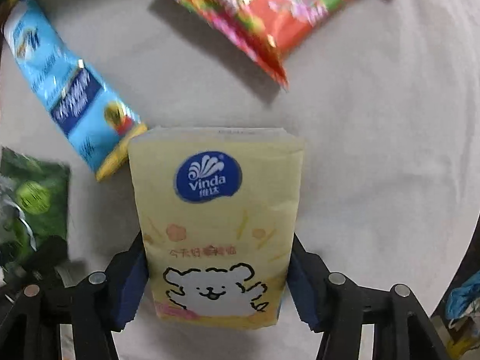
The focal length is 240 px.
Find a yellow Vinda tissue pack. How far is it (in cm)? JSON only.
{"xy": [218, 217], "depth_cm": 8.0}
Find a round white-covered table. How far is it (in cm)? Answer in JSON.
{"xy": [392, 139], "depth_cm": 9.5}
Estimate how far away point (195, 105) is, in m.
0.104
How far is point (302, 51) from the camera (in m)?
0.093
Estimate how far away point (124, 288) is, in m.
0.069
